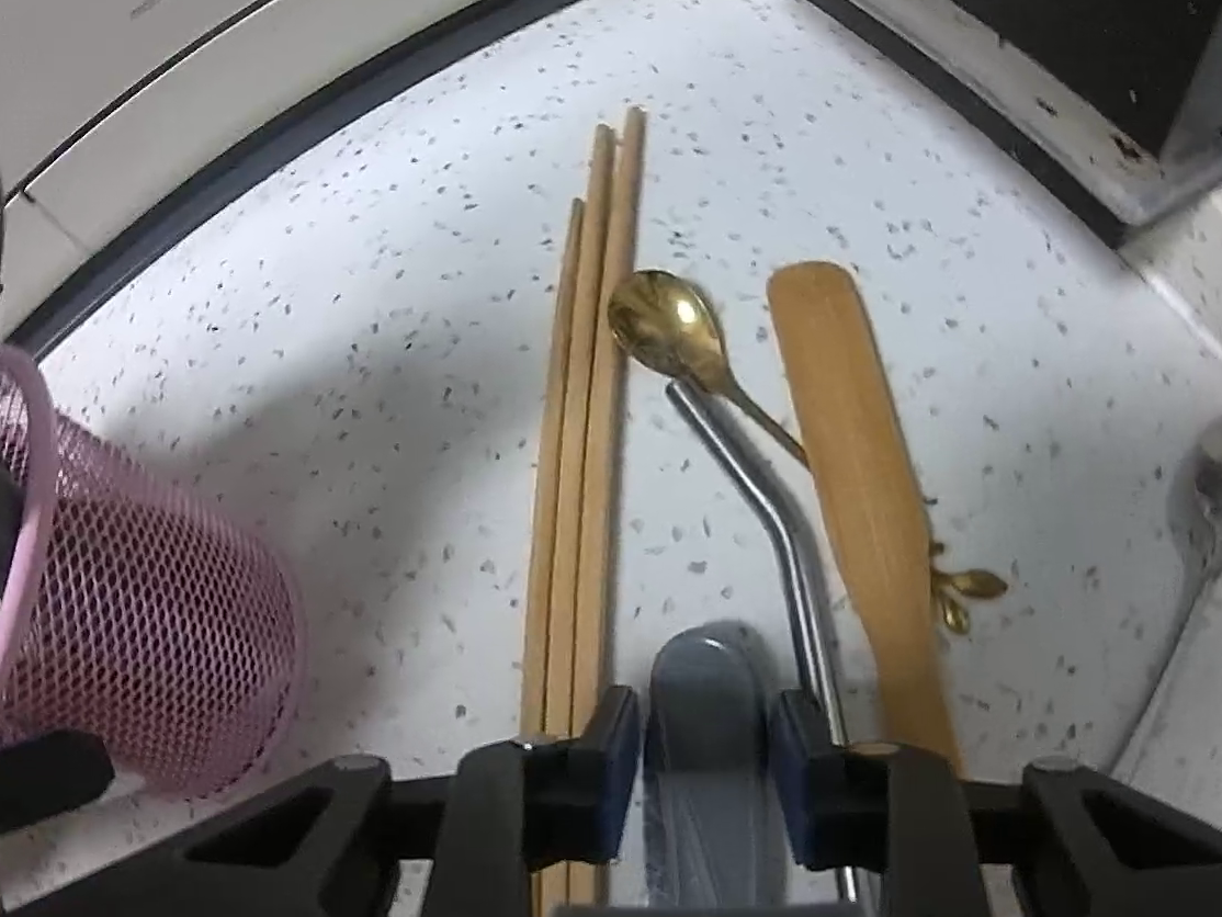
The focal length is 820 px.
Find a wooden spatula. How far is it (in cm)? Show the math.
Position in the image: (875, 520)
Endpoints: (826, 530), (922, 504)
Size in the image = sqrt((922 - 826)^2 + (530 - 504)^2) = 99 px
Real size ≈ 2.5 cm
Distance = focal length * real size / size in the image = 820 * 2.5 / 99 = 20.7 cm
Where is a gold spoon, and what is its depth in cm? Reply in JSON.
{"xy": [663, 321], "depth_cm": 21.3}
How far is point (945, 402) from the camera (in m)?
0.21
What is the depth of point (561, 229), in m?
0.24
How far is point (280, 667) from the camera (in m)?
0.19
